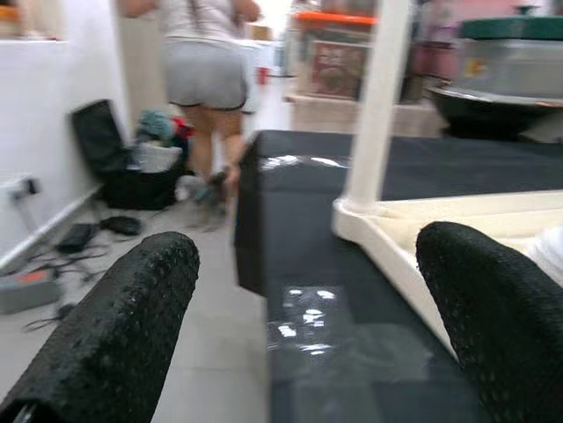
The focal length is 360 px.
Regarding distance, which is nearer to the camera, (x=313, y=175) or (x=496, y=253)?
(x=496, y=253)

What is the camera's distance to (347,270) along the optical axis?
1.277 ft

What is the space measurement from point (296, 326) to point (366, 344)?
61 mm

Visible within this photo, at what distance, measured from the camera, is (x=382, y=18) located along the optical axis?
1.198ft

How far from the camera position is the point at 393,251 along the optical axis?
0.374 m

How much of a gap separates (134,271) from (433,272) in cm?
7.4

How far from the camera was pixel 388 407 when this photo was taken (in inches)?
9.64

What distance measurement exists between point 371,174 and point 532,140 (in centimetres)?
94.6

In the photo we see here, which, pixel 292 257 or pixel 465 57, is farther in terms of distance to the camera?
pixel 465 57

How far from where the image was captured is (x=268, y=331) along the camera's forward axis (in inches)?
12.03

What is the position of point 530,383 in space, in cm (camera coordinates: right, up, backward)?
(4.3, -3.0, -6.1)

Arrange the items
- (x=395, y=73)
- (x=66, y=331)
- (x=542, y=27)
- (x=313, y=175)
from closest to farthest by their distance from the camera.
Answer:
(x=66, y=331) → (x=395, y=73) → (x=313, y=175) → (x=542, y=27)

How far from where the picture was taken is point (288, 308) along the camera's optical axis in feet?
1.082

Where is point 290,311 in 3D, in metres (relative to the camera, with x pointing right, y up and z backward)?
(0.006, -0.091, -0.326)

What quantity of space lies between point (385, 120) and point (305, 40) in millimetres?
1069

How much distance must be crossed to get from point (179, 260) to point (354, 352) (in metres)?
0.237

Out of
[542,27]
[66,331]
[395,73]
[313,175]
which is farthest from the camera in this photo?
[542,27]

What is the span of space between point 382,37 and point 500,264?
358 mm

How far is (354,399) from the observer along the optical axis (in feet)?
0.817

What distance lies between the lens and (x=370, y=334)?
0.306 m

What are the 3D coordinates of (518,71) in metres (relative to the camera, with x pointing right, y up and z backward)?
(0.636, 0.378, -0.957)

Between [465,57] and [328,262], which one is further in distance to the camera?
[465,57]

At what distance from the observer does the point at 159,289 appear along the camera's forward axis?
77mm
